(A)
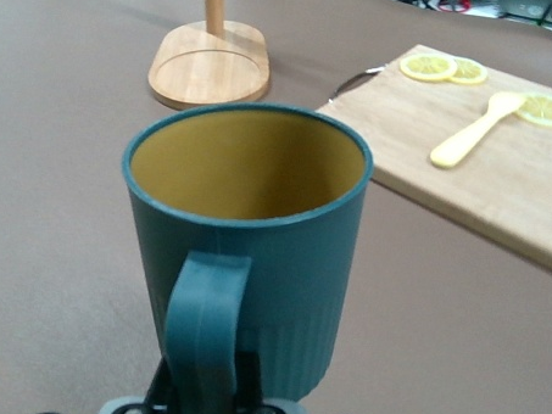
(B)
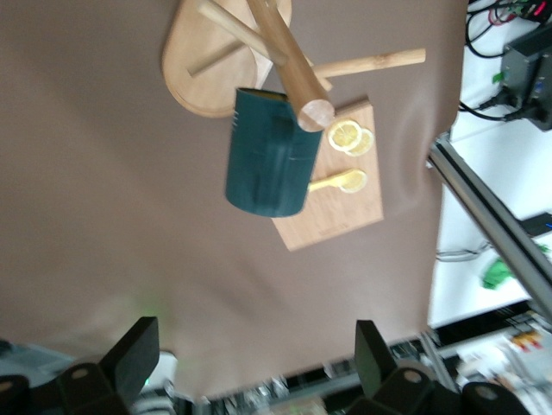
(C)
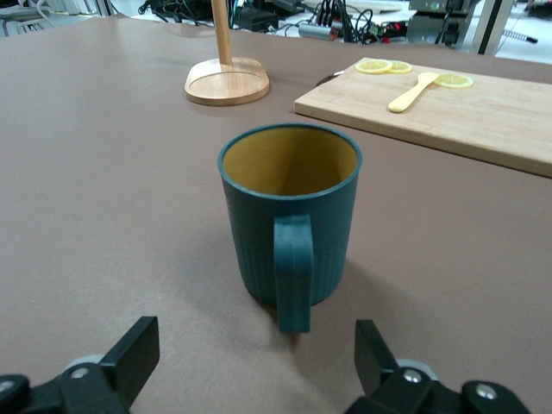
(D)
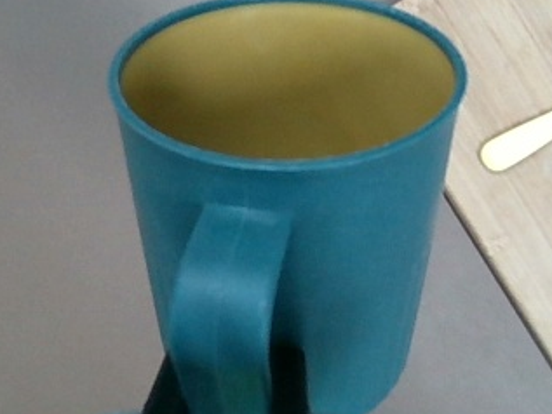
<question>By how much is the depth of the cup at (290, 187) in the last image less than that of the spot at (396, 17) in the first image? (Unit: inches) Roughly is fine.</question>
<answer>22 inches</answer>
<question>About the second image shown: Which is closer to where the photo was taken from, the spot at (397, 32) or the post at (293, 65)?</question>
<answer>the post at (293, 65)</answer>
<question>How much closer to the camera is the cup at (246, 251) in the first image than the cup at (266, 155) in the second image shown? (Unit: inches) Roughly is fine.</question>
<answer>5 inches</answer>
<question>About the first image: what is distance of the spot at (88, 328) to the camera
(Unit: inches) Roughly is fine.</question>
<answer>12 inches</answer>
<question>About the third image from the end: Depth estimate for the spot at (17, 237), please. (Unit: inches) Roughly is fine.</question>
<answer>25 inches</answer>
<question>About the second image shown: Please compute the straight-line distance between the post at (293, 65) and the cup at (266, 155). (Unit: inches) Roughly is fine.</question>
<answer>3 inches</answer>
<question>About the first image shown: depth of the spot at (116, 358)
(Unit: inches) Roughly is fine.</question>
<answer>11 inches</answer>
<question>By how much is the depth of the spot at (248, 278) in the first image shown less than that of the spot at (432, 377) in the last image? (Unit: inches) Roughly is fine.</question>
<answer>15 inches</answer>
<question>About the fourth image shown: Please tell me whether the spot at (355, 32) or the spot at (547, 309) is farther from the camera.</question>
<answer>the spot at (547, 309)</answer>
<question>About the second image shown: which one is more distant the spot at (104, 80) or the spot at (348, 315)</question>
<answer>the spot at (348, 315)</answer>
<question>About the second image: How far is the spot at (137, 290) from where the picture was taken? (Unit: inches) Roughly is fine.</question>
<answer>33 inches</answer>
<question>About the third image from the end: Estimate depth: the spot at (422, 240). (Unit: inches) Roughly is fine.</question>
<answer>37 inches</answer>
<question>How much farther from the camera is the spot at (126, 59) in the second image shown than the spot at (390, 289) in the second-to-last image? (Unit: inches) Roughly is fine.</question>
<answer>8 inches</answer>
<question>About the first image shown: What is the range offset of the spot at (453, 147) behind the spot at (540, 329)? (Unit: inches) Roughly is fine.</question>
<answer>4 inches</answer>
